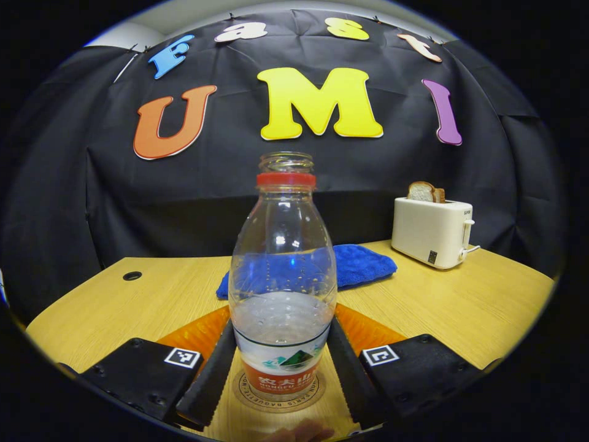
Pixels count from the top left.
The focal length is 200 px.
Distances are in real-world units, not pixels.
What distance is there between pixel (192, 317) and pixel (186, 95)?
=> 68.4 centimetres
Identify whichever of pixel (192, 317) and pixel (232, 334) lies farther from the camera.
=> Pixel (192, 317)
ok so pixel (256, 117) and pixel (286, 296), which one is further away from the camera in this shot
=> Pixel (256, 117)
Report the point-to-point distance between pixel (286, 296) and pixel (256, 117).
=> 52.5 centimetres
